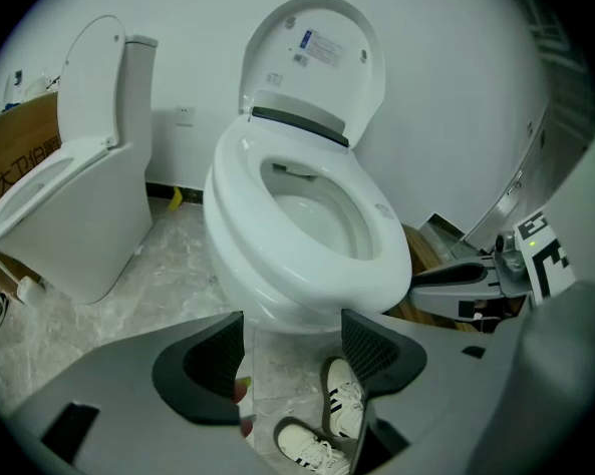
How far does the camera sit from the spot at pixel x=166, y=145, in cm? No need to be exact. about 49 cm
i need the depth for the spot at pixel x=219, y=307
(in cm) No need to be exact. about 44 cm
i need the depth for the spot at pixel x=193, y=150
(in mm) about 536 mm
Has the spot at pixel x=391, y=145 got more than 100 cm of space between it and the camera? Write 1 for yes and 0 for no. 0
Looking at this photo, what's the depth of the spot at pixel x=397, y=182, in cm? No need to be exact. about 75 cm
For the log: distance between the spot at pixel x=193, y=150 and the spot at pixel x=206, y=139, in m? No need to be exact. about 0.08 m
